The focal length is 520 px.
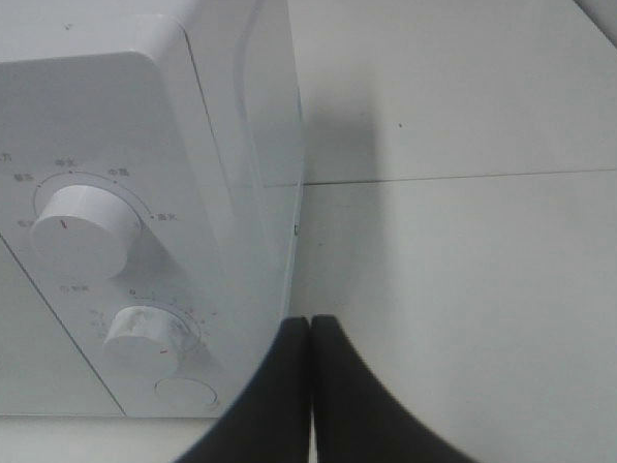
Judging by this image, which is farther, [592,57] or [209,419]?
[592,57]

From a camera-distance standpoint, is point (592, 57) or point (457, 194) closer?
point (457, 194)

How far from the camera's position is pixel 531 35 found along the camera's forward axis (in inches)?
27.87

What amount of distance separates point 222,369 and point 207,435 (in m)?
0.217

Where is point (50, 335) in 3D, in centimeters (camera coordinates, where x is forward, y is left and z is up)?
(26.7, 13.3, -5.3)

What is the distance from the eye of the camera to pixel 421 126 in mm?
572

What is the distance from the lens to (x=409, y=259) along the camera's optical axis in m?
0.425

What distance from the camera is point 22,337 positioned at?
271 mm

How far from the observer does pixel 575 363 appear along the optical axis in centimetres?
34.5

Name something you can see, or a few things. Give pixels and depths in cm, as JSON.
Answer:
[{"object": "round button", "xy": [186, 392], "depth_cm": 30.0}]

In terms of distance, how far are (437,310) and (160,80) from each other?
0.925 feet

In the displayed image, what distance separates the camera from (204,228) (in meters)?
0.210

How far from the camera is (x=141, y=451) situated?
0.328 metres

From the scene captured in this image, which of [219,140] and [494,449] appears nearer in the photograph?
[219,140]

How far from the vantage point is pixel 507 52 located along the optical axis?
2.227 ft

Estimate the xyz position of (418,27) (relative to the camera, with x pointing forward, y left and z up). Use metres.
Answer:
(0.767, -0.162, 0.303)

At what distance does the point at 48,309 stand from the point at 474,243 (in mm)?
322

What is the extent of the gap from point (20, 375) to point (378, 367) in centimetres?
22.0
